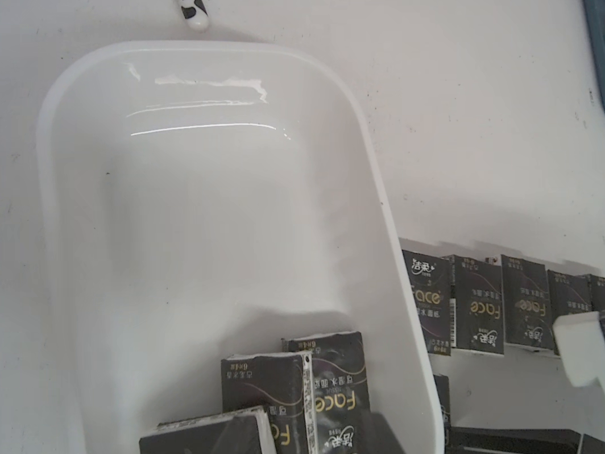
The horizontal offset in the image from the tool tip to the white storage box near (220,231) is 3.5 centimeters left.
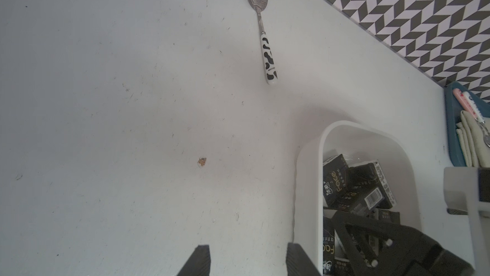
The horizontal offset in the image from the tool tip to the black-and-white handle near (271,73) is 5.9 centimeters right.
